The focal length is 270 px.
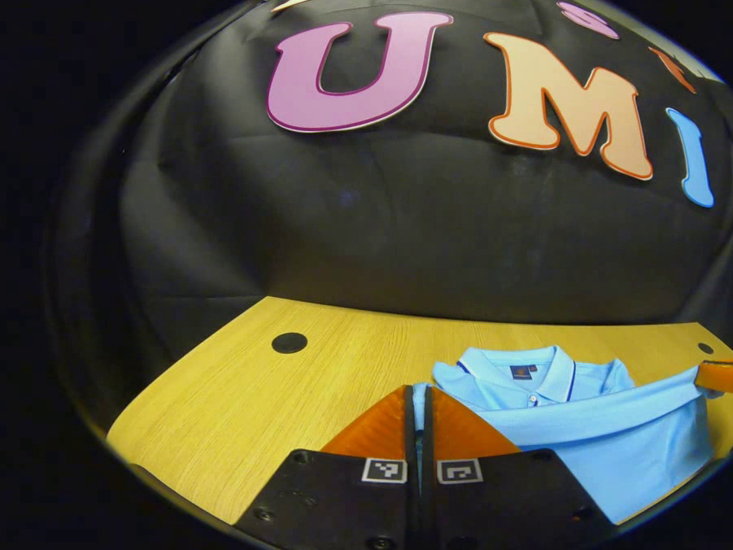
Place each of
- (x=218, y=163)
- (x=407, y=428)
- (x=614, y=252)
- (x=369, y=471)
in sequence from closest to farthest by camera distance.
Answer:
(x=369, y=471) → (x=407, y=428) → (x=614, y=252) → (x=218, y=163)

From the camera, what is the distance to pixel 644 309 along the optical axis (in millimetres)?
289

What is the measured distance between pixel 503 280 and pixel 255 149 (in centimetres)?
48.7

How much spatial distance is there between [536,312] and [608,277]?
158mm

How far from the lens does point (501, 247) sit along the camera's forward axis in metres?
0.343

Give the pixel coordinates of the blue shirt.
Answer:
(594, 438)

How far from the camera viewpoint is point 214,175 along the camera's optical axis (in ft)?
1.309

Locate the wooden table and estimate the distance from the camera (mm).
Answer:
(260, 397), 240 mm

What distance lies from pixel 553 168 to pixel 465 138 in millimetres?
140

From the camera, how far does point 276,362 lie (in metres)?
0.308

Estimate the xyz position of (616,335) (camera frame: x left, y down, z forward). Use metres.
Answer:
(-0.446, 0.127, 0.297)

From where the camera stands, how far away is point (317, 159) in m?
0.364

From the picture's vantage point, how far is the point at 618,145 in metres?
0.214

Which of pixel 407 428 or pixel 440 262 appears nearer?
pixel 407 428

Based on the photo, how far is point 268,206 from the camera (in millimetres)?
412

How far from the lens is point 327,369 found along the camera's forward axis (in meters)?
0.299

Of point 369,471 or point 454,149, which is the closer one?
point 369,471

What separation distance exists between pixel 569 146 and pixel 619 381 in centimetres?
39.1

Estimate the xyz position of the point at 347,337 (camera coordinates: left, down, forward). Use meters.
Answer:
(0.030, 0.104, 0.378)
